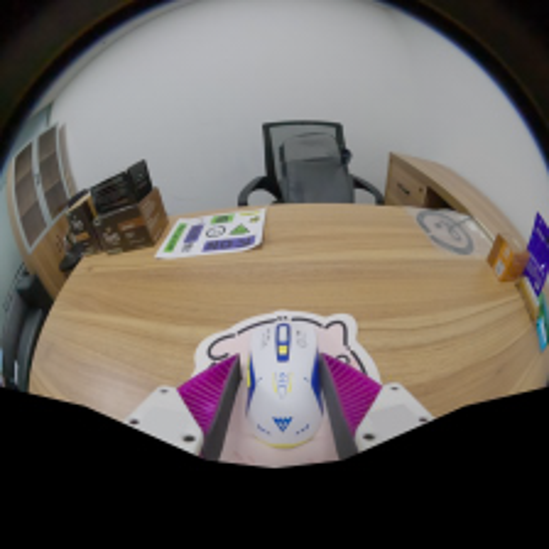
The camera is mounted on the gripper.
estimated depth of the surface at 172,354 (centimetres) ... 21.4
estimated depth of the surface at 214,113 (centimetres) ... 111.5
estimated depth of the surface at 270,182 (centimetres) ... 103.8
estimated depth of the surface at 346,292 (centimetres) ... 26.3
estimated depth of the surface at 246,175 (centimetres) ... 144.5
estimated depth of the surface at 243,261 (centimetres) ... 32.4
